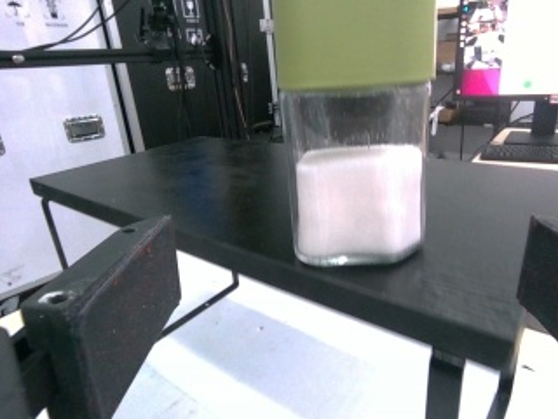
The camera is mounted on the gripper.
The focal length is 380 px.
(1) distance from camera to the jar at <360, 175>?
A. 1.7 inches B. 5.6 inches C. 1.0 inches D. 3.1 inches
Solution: B
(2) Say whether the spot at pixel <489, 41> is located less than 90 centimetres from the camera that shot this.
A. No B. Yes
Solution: A
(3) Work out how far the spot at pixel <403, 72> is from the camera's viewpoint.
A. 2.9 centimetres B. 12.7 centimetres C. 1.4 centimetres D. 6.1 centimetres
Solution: B
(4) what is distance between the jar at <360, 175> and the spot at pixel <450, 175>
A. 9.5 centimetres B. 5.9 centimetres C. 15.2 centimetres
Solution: C
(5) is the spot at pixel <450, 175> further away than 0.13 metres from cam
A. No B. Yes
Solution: B
